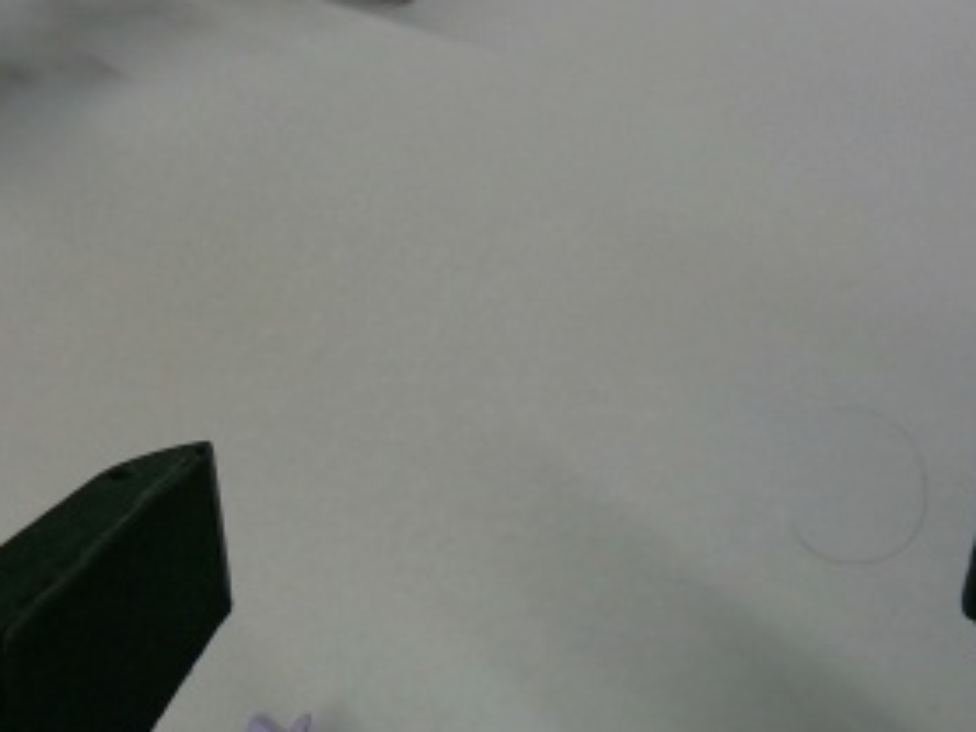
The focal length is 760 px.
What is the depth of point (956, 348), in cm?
17.4
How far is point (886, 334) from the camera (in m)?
0.180
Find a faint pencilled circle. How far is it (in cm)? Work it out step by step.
Location: (855, 499)
Edges: (792, 485), (925, 485)
Apparent size = 925 - 792 = 133 px
True size ≈ 2.6 cm
Depth = focal length × true size / apparent size = 760 × 2.6 / 133 = 14.9 cm
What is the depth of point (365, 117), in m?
0.285
